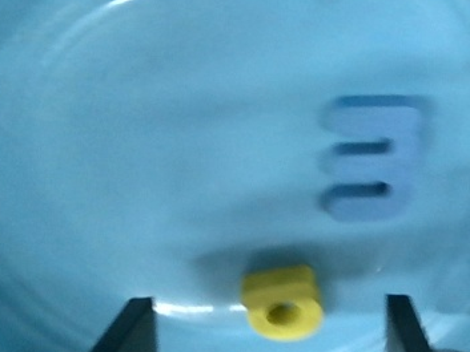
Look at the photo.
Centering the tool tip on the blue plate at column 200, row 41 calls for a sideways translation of 0.6 in to the left.
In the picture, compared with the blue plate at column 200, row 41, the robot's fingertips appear lower.
